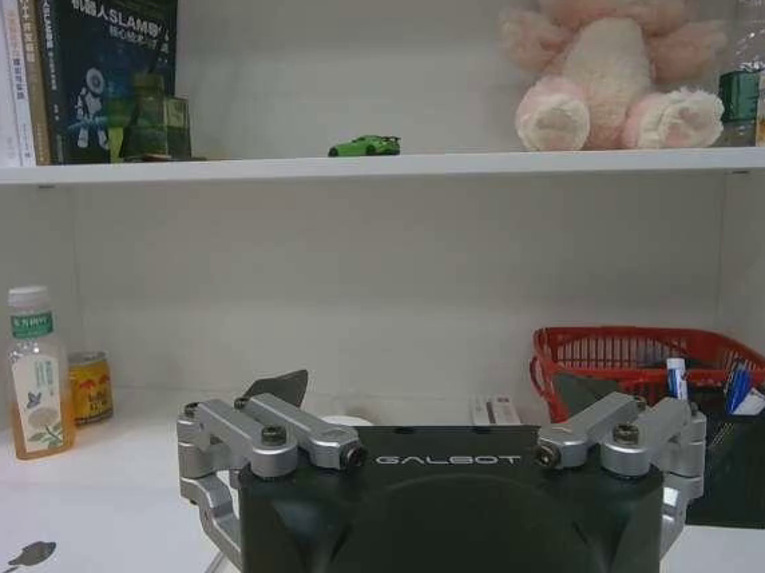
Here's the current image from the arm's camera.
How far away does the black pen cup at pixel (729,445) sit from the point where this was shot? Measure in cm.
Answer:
47.1 centimeters
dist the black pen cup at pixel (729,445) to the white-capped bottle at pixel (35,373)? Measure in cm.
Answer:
74.4 centimeters
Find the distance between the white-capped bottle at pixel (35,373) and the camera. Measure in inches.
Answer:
24.2 inches
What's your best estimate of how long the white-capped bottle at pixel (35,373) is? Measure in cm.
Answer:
20.7 centimeters
